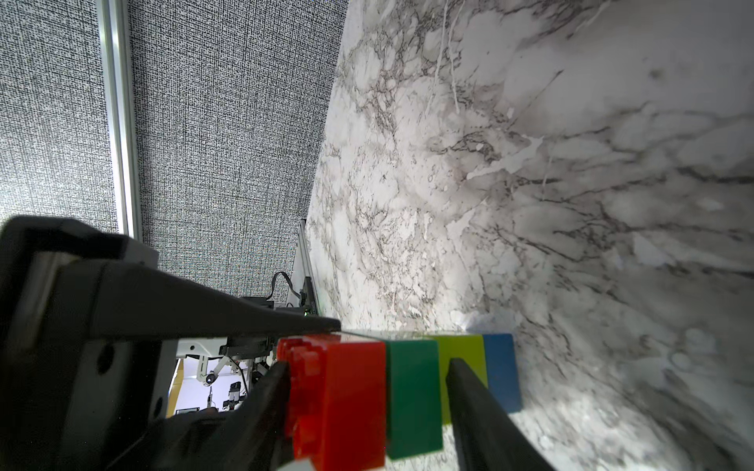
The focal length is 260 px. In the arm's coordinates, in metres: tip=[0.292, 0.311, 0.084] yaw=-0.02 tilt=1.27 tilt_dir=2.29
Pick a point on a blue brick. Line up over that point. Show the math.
Blue brick: at (500, 367)
Going straight down, the gripper lands at: (486, 368)
Offset right in the image ≈ 0.001 m
Offset up in the image ≈ 0.000 m
Image right, in the arm's axes = (cos(yaw), sin(yaw)) = (cos(-0.02), sin(-0.02)) = (1.000, -0.020)
Image up, in the arm's axes = (-sin(yaw), cos(yaw)) = (0.020, 1.000)
Move = offset right · image right + offset up · image up = 0.001 · (1.000, -0.020) + 0.000 · (0.020, 1.000) = (0.001, 0.000) m
New position = tip + move = (0.292, 0.311) + (0.001, 0.000) = (0.293, 0.311) m
Length of the move = √(0.001² + 0.000²) = 0.001 m
Lined up already (within 0.02 m)? 0.001 < 0.02, so yes
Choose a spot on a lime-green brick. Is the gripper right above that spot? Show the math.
Lime-green brick: at (464, 346)
Going straight down, the gripper lands at: (486, 368)
Offset right in the image ≈ 0.002 m
Offset up in the image ≈ 0.009 m
Image right, in the arm's axes = (cos(yaw), sin(yaw)) = (cos(-0.02), sin(-0.02)) = (1.000, -0.020)
Image up, in the arm's axes = (-sin(yaw), cos(yaw)) = (0.020, 1.000)
Move = offset right · image right + offset up · image up = 0.002 · (1.000, -0.020) + 0.009 · (0.020, 1.000) = (0.002, 0.009) m
New position = tip + move = (0.292, 0.311) + (0.002, 0.009) = (0.294, 0.320) m
Length of the move = √(0.002² + 0.009²) = 0.009 m
Lined up (within 0.02 m)? 0.009 < 0.02, so yes
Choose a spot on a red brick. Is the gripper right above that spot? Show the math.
Red brick: at (350, 391)
Going straight down, the gripper lands at: (486, 368)
Offset right in the image ≈ 0.014 m (measured parallel to the ground, though from here the point appears left of the landing spot)
Offset up in the image ≈ 0.000 m
Image right, in the arm's axes = (cos(yaw), sin(yaw)) = (cos(-0.02), sin(-0.02)) = (1.000, -0.020)
Image up, in the arm's axes = (-sin(yaw), cos(yaw)) = (0.020, 1.000)
Move = offset right · image right + offset up · image up = 0.014 · (1.000, -0.020) + 0.000 · (0.020, 1.000) = (0.014, 0.000) m
New position = tip + move = (0.292, 0.311) + (0.014, 0.000) = (0.306, 0.311) m
Length of the move = √(0.014² + 0.000²) = 0.014 m
Lined up (within 0.02 m)? 0.014 < 0.02, so yes
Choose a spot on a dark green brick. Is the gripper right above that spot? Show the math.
Dark green brick: at (411, 391)
Going straight down, the gripper lands at: (486, 368)
Offset right in the image ≈ 0.015 m (measured parallel to the ground, though from here the point appears left of the landing spot)
Offset up in the image ≈ -0.002 m
Image right, in the arm's axes = (cos(yaw), sin(yaw)) = (cos(-0.02), sin(-0.02)) = (1.000, -0.020)
Image up, in the arm's axes = (-sin(yaw), cos(yaw)) = (0.020, 1.000)
Move = offset right · image right + offset up · image up = 0.015 · (1.000, -0.020) + (-0.002) · (0.020, 1.000) = (0.015, -0.002) m
New position = tip + move = (0.292, 0.311) + (0.015, -0.002) = (0.307, 0.309) m
Length of the move = √(0.015² + (-0.002)²) = 0.015 m
Lined up (within 0.02 m)? 0.015 < 0.02, so yes
